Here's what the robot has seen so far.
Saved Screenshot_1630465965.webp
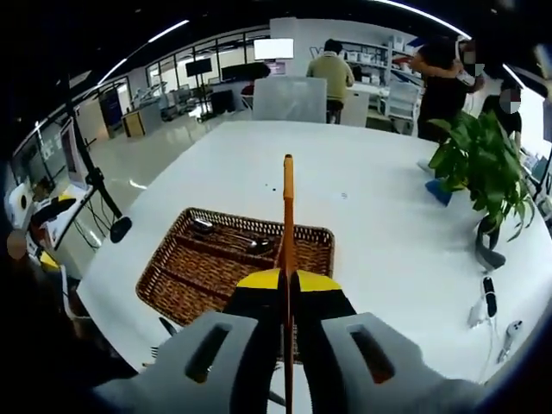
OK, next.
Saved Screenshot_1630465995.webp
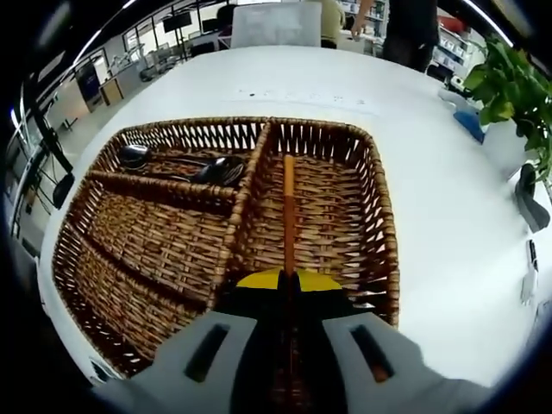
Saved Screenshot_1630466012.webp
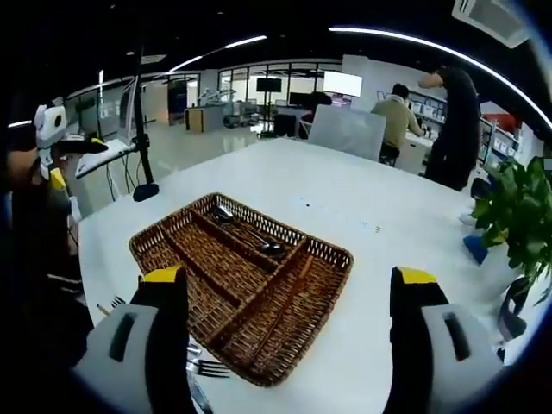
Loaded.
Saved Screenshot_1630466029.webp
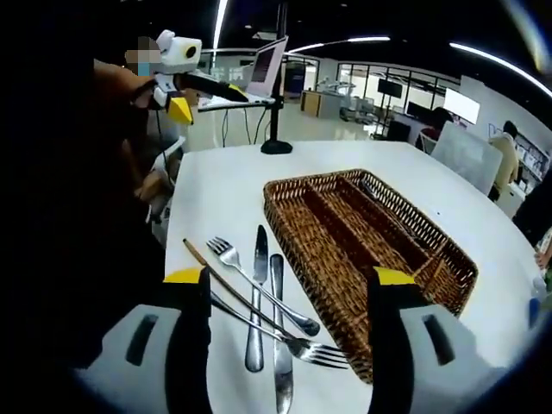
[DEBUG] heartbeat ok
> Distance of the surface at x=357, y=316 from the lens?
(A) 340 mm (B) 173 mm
B
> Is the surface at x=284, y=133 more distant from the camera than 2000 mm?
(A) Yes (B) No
A
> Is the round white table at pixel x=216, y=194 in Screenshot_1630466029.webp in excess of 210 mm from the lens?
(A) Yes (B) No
A
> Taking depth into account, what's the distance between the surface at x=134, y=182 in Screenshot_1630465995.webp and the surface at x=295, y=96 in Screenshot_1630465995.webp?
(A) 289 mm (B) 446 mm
A
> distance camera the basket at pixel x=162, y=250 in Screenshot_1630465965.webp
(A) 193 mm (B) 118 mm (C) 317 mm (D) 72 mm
C
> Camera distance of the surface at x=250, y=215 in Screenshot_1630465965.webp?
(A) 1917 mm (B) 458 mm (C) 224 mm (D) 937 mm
B
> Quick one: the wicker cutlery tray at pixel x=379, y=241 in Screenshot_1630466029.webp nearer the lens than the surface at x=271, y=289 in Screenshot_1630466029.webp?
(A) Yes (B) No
B
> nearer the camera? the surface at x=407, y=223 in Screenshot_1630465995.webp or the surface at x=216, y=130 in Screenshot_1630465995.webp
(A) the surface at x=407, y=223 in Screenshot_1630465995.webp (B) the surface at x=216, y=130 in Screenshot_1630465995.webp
A
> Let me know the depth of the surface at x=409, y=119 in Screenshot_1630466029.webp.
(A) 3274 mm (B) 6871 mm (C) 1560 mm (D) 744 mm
A
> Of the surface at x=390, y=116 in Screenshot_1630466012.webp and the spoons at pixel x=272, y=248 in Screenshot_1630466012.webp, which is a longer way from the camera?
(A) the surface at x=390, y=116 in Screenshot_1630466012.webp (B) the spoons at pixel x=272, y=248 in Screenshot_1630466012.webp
A
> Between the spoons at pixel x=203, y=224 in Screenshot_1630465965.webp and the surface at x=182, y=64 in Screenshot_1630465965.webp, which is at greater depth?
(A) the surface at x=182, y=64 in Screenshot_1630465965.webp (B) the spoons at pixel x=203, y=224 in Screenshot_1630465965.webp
A
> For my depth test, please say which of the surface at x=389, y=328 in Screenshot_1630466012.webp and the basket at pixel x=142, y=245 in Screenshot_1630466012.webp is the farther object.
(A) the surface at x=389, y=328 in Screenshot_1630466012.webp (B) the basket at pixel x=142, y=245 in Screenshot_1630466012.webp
B
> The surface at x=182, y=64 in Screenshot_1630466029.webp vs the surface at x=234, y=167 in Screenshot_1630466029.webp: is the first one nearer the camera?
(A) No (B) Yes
B
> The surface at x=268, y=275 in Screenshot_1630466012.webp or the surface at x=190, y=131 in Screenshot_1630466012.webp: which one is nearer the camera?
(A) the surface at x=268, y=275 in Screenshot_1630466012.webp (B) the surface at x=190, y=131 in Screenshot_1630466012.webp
A
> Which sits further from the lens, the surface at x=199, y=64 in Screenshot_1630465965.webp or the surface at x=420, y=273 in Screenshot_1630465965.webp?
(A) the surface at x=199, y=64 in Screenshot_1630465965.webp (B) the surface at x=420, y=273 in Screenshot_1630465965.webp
A
